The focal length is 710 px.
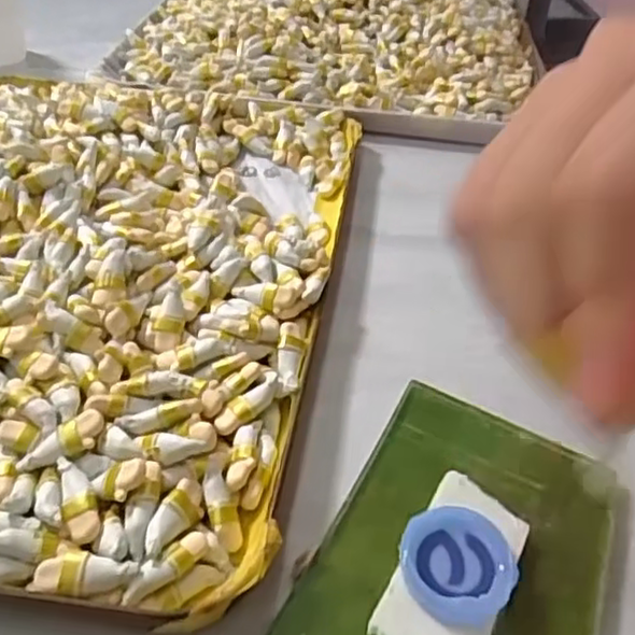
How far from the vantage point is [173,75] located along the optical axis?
357 mm

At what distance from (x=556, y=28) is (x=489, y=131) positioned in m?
1.453

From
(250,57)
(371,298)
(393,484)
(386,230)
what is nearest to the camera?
(393,484)

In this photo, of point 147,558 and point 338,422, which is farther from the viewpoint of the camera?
point 338,422

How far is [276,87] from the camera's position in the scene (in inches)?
13.76

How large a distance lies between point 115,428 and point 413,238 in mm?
145

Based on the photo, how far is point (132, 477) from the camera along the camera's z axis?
179mm

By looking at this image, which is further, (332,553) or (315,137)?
(315,137)

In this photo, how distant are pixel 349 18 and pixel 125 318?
0.273 metres

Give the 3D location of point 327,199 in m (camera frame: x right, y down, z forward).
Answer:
(0.004, -0.053, 0.300)

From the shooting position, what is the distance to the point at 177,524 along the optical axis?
0.179 metres

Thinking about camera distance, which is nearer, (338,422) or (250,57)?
(338,422)

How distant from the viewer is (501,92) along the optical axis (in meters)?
0.361

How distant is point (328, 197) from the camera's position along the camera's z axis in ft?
0.983

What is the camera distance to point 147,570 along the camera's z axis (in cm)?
17.0

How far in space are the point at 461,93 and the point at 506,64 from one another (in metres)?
0.062

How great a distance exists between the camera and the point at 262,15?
0.391 m

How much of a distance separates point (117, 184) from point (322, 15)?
0.193 meters

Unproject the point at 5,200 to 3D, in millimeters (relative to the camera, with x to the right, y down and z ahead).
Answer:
(-111, -44, 251)

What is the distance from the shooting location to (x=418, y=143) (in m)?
0.343

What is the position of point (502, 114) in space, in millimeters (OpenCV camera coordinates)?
(97, -109, 356)

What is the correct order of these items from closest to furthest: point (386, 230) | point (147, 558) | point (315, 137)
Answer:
point (147, 558)
point (386, 230)
point (315, 137)

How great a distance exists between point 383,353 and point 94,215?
123mm
